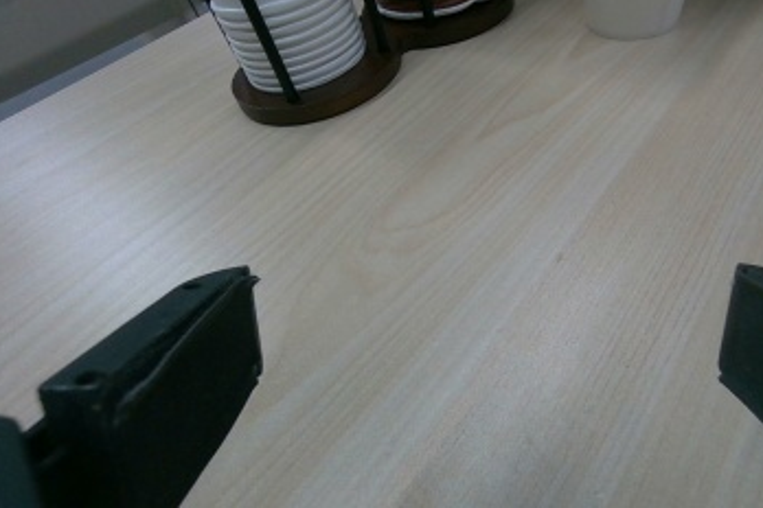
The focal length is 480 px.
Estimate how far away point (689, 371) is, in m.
0.14
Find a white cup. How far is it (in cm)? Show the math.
Location: (630, 9)
Edge pixels: (586, 10), (680, 10)
Size in pixels = 680 - 586 = 94 px
True size ~ 5.2 cm
Depth = focal length * true size / size in pixels = 480 * 5.2 / 94 = 26.6 cm
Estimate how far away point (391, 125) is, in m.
0.26
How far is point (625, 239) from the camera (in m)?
0.18
